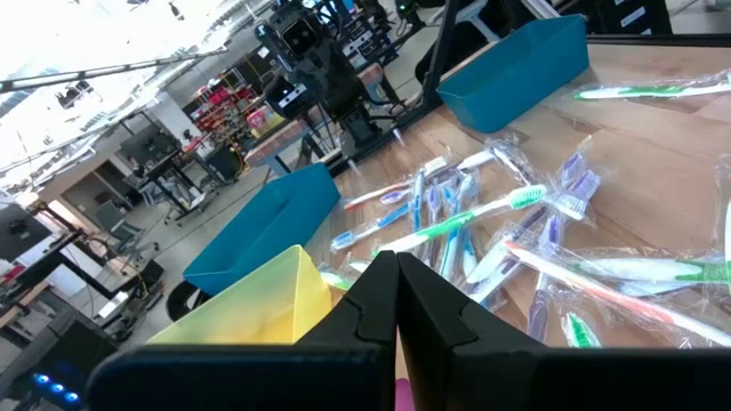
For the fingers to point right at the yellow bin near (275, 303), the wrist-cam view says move down.
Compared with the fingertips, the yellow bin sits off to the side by 0.13m left.
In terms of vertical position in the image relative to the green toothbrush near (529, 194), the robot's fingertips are further down.
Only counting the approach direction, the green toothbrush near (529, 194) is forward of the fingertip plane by 0.22m.
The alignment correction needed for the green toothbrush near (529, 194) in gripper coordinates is 0.14m right and 0.05m down.
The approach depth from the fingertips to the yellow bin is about 0.31m.
